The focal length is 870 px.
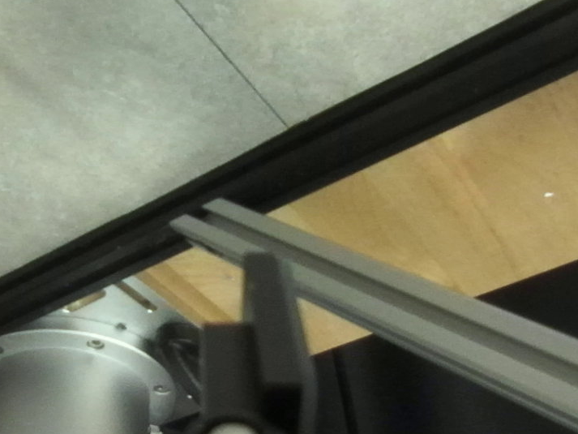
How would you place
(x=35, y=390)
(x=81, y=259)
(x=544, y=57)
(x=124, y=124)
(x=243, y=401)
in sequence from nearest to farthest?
(x=243, y=401) → (x=544, y=57) → (x=124, y=124) → (x=81, y=259) → (x=35, y=390)

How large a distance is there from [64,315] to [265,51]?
7.57 inches

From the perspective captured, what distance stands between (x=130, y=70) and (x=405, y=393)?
12.74 inches

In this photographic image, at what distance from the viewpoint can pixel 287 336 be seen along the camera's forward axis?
0.125 m

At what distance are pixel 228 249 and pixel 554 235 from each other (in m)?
0.155

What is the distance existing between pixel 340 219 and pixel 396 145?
2.43 inches

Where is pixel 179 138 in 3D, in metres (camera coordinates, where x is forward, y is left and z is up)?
(0.359, 0.045, 0.032)

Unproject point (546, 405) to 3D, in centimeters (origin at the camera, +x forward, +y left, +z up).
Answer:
(24.4, -6.8, -5.1)

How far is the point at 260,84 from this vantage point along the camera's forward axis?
13.44 inches

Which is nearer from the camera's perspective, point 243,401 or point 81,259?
point 243,401

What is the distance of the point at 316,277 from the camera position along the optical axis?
30.5cm

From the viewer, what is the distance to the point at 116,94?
1.120 ft

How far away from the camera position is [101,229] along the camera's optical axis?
39.6 centimetres

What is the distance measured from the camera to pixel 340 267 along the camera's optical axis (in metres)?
0.305

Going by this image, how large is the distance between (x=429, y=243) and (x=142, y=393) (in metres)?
0.299

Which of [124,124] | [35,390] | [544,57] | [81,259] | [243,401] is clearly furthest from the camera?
[35,390]

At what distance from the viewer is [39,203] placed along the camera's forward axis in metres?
0.383

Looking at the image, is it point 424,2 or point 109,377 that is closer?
point 424,2

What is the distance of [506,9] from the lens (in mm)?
323

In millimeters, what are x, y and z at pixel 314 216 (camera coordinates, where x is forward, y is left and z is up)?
(395, -10, 0)

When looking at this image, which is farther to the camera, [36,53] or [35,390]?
[35,390]

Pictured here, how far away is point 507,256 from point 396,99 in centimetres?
11.7

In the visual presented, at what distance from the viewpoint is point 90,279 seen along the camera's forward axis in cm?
39.7
